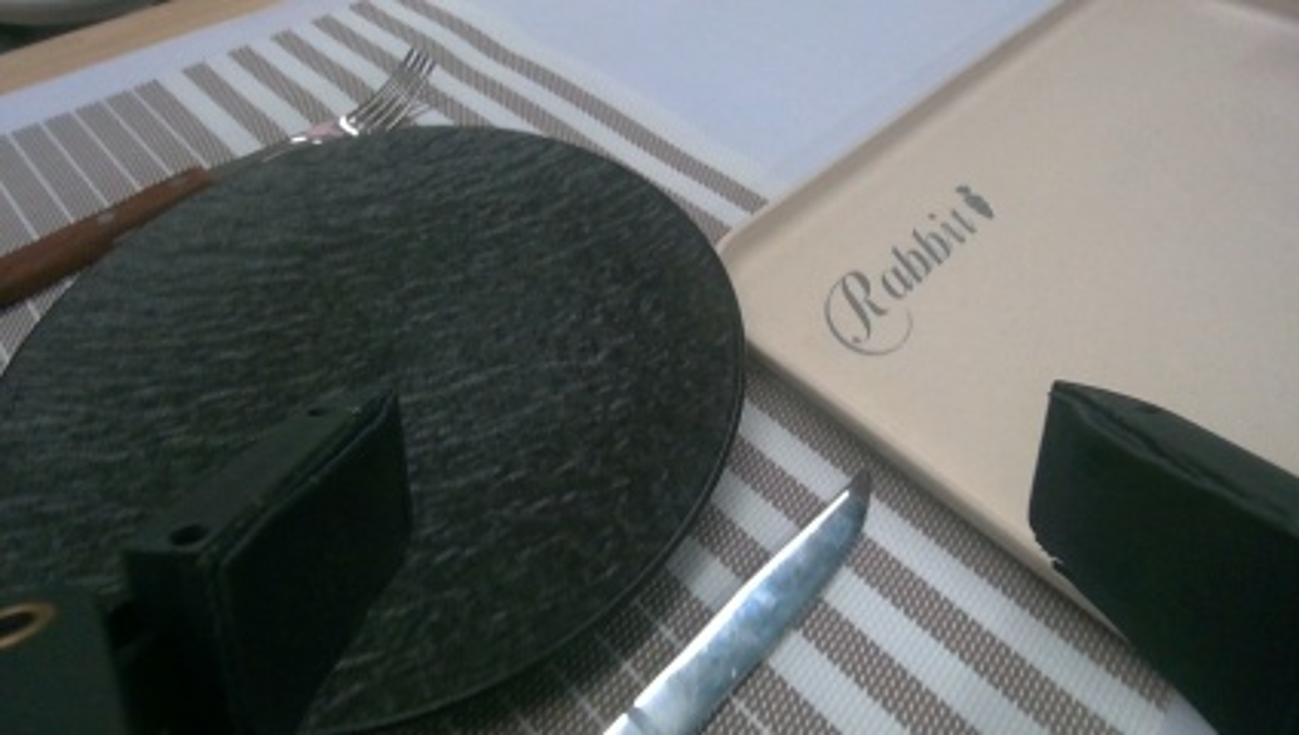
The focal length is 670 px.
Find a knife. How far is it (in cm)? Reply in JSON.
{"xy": [752, 623], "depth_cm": 16.9}
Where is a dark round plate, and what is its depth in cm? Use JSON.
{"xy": [381, 353], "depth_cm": 20.8}
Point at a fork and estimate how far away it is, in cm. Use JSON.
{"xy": [381, 93], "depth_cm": 30.9}
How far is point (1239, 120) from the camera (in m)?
0.295
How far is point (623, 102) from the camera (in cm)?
30.7
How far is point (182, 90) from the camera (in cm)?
31.1
